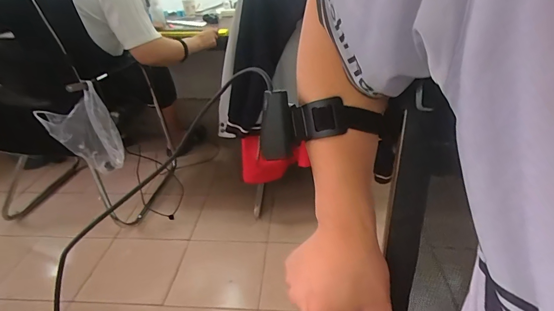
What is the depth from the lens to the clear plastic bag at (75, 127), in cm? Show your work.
Opposite edges: (80, 98), (121, 167)
Physical span across the line of sight ≈ 26.8 cm
Span in pixels = √((121 - 80)² + (167 - 98)²) = 80 px
Focal length ≈ 370 px
Distance = focal length × physical span / span in pixels = 370 × 26.8 / 80 = 124.0 cm
